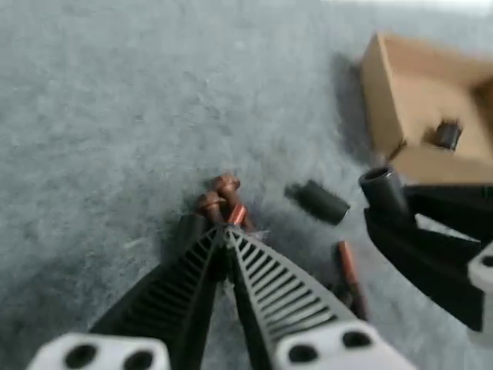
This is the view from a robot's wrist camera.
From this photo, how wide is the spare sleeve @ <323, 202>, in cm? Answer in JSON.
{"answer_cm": 1.9}
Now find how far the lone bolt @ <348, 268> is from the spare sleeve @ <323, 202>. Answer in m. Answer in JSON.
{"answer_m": 0.044}
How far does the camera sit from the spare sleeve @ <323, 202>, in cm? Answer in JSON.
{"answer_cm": 22.9}
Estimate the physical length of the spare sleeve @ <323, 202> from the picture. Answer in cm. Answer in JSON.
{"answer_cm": 3.8}
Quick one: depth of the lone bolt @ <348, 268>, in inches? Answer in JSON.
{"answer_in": 8.4}
